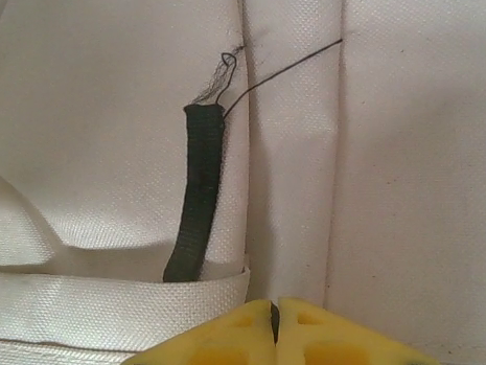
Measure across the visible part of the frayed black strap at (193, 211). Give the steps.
True span ≈ 4.8 cm
Endpoints: (185, 282), (207, 104)
Span in the image = √((207 - 185)² + (282 - 104)²) = 179 px
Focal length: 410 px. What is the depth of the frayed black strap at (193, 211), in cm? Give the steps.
Distance from the camera = focal length × true span / span in the image = 410 × 4.8 / 179 = 11.0 cm
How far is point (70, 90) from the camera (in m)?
0.134
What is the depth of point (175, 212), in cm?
11.6
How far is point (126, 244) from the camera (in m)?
0.120
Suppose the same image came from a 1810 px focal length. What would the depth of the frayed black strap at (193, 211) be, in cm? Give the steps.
Distance from the camera = focal length × true span / span in the image = 1810 × 4.8 / 179 = 48.5 cm
